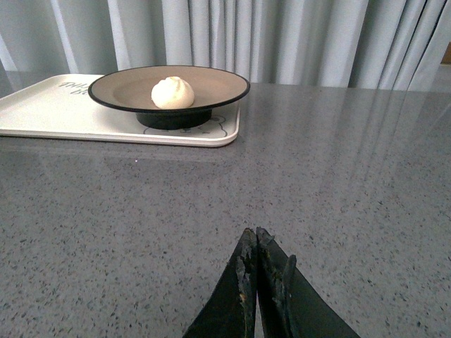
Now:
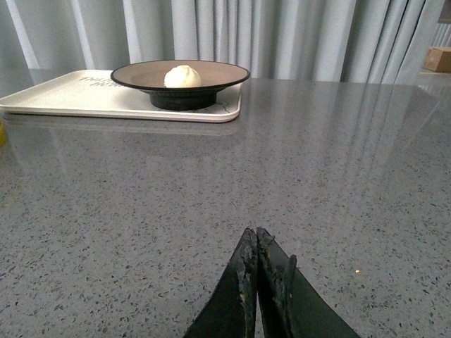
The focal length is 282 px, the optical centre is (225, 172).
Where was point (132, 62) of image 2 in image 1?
[118, 65]
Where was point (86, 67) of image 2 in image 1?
[69, 68]
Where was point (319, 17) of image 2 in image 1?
[327, 15]
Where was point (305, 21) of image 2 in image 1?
[311, 20]
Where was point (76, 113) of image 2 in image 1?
[49, 135]
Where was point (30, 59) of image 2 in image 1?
[6, 59]
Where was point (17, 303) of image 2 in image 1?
out of view
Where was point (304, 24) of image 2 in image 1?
[309, 24]
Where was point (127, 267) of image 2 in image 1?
out of view
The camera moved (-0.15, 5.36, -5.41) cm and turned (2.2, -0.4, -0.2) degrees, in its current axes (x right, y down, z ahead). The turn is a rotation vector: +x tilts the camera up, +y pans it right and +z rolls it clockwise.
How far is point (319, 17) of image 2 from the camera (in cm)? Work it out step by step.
Match in image 1: (327, 15)
Lens distortion: small
With the camera's turn undone = (327, 15) rotated by (-2.2, 0.4, 0.2) degrees = (328, 29)
Parallax in y = 29 - 17 = 12 px
Pixels from centre = 29 - 172 = -143 px
Depth = (focal length * move down - pixels from centre * move ahead) / parallax = (282 * 5.36 - (-143) * (-5.41)) / 12 = (1511.52 - 773.63) / 12 = 737.89 / 12 = 61.5 cm
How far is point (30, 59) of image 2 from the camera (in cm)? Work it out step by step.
Match in image 1: (6, 59)
Lens distortion: small
With the camera's turn undone = (6, 59) rotated by (-2.2, 0.4, 0.2) degrees = (13, 71)
Parallax in x = 13 - 30 = -17 px
Pixels from centre = 13 - 225 = -212 px
Depth = (focal length * move right - pixels from centre * move ahead) / parallax = (282 * (-0.15) - (-212) * (-5.41)) / (-17) = (-42.3 - 1146.92) / (-17) = -1189.22 / (-17) = 70.0 cm
